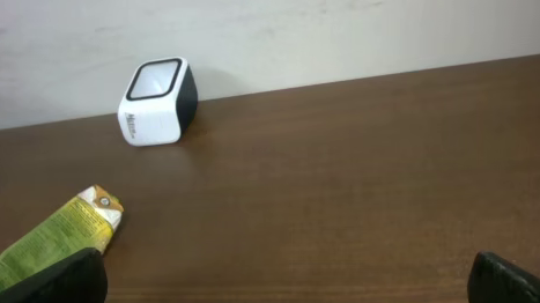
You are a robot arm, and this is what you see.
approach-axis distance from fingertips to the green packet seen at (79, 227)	8.0 inches
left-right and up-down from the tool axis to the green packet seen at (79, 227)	7.6 inches to the left, 6.0 inches down
